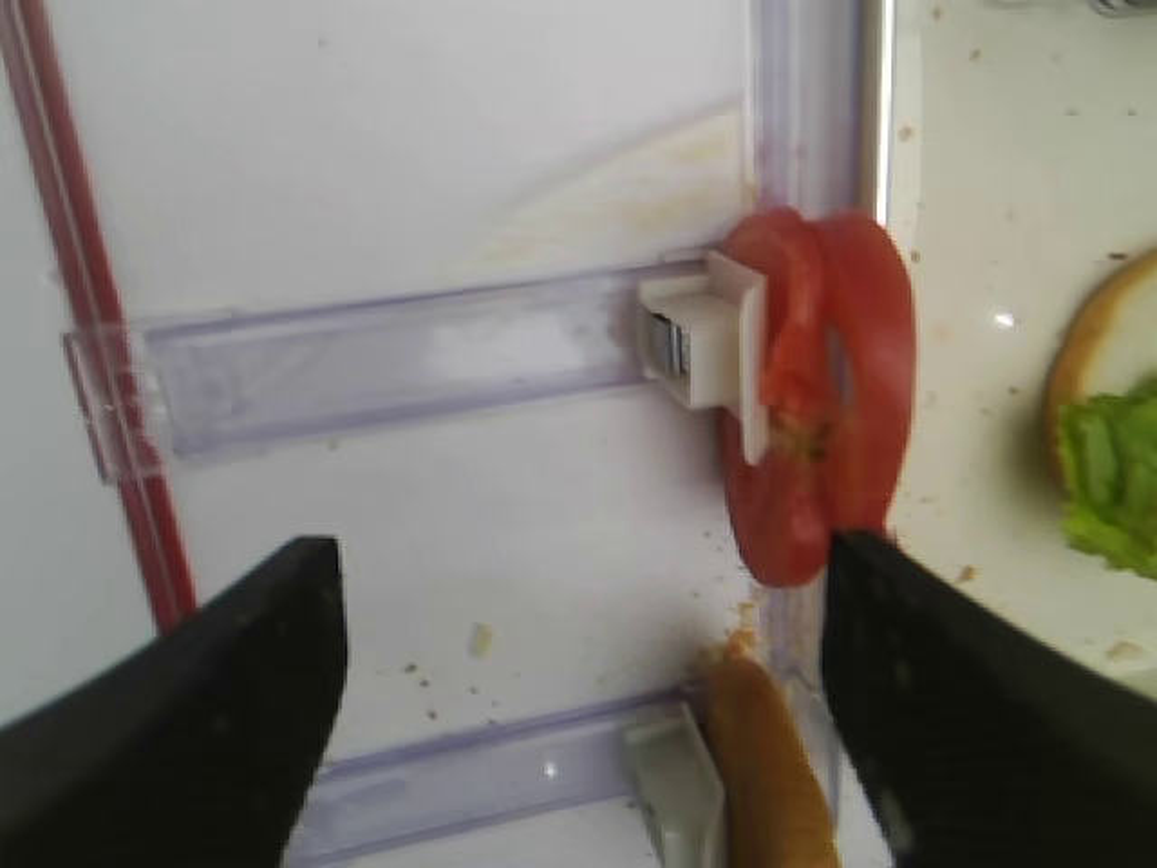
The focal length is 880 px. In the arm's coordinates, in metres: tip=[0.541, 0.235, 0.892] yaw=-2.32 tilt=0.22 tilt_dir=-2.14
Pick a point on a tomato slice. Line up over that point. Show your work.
Tomato slice: at (825, 478)
Spot straight below the gripper: (485, 355)
Gap right in the picture ≈ 0.067 m
Gap up in the picture ≈ -0.016 m
Picture right, in the arm's axes = (cos(yaw), sin(yaw)) = (cos(-2.32), sin(-2.32)) = (-0.681, -0.732)
Picture up, in the arm's axes = (-sin(yaw), cos(yaw)) = (0.732, -0.681)
Move = gap right × picture right + gap up × picture up = 0.067 × (-0.681, -0.732) + (-0.016) × (0.732, -0.681) = (-0.057, -0.038) m
Goal = tip + move = (0.541, 0.235) + (-0.057, -0.038) = (0.484, 0.197) m
Distance to move = √((-0.057)² + (-0.038)²) = 0.069 m
Already lined up (within 0.02 m)? 0.069 ≥ 0.02, so no
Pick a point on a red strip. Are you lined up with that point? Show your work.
Red strip: at (26, 35)
Spot straight below the gripper: (485, 355)
Gap right in the picture ≈ -0.093 m
Gap up in the picture ≈ 0.076 m
Picture right, in the arm's axes = (cos(yaw), sin(yaw)) = (cos(-2.32), sin(-2.32)) = (-0.681, -0.732)
Picture up, in the arm's axes = (-sin(yaw), cos(yaw)) = (0.732, -0.681)
Move = gap right × picture right + gap up × picture up = -0.093 × (-0.681, -0.732) + 0.076 × (0.732, -0.681) = (0.119, 0.016) m
Goal = tip + move = (0.541, 0.235) + (0.119, 0.016) = (0.660, 0.251) m
Distance to move = √(0.119² + 0.016²) = 0.120 m
Lined up (within 0.02 m)? 0.120 ≥ 0.02, so no
